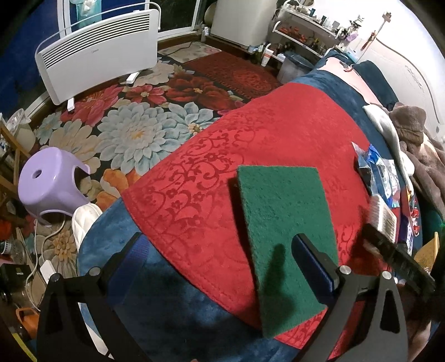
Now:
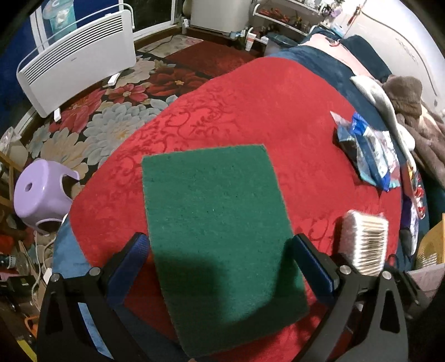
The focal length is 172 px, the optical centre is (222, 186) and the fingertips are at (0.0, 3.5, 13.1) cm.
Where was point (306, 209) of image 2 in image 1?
[340, 218]
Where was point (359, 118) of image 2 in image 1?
[373, 149]
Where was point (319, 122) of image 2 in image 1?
[343, 150]
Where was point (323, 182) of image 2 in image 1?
[349, 199]
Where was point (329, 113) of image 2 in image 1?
[351, 143]
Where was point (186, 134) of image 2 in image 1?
[254, 150]
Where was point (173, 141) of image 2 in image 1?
[246, 155]
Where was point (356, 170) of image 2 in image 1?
[368, 191]
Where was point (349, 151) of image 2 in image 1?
[364, 176]
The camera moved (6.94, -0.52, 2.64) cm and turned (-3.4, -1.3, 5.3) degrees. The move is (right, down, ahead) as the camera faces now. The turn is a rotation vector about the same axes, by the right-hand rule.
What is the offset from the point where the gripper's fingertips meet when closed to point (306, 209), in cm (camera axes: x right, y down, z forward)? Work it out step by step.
Match in image 1: (340, 218)
Lens distortion: too large to triangulate
Depth ≈ 13.6 cm
Right of the camera ≈ 7.4 cm
Down from the camera ≈ 2.0 cm
From the fingertips = (right, down, depth) - fingertips = (7.4, 2.0, 13.6) - (0.0, 3.5, 13.1) = (7.4, -1.5, 0.5) cm
Between the fingers? no
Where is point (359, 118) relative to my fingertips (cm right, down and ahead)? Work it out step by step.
Match in image 1: (373, 149)
Lens distortion: too large to triangulate
Depth ≈ 17.4 cm
Right of the camera ≈ 20.0 cm
Down from the camera ≈ -9.9 cm
From the fingertips = (right, down, depth) - fingertips = (20.0, -9.9, 17.4) - (0.0, 3.5, 13.1) = (20.0, -13.4, 4.3) cm
Between the fingers? no
